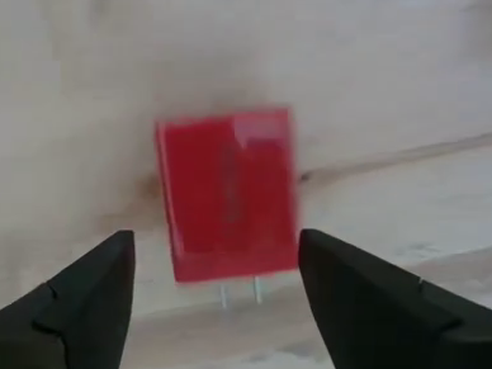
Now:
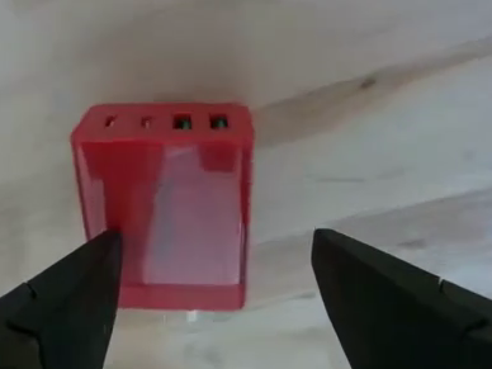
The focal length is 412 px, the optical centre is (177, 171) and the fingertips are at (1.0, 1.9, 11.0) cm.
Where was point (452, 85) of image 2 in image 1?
[365, 186]
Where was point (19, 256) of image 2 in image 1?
[12, 288]
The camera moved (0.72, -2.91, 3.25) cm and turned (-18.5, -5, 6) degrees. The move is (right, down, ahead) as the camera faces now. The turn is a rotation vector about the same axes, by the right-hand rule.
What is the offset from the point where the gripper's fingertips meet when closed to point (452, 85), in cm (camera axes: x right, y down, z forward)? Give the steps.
Same point in image 1: (365, 186)
Lens distortion: small
With the camera's turn undone = (365, 186) rotated by (18.5, 5, -6) degrees = (415, 23)
Parallax in y = 23 - 85 = -62 px
Pixels from centre = 23 - 171 = -148 px
Depth = (focal length * move down - pixels from centre * move ahead) / parallax = (412 * (-2.91) - (-148) * 3.25) / (-62) = (-1198.92 - (-481)) / (-62) = -717.92 / (-62) = 11.6 cm
Right of the camera = (x - centre x) * depth / focal length = (452 - 177) * 11.6 / 412 = 7.7 cm
Down from the camera = (y - centre y) * depth / focal length = (85 - 171) * 11.6 / 412 = -2.4 cm
From the fingertips = (right, down, depth) - fingertips = (7.7, -2.4, 11.6) - (1.0, 1.9, 11.0) = (6.7, -4.3, 0.6) cm
Between the fingers? no
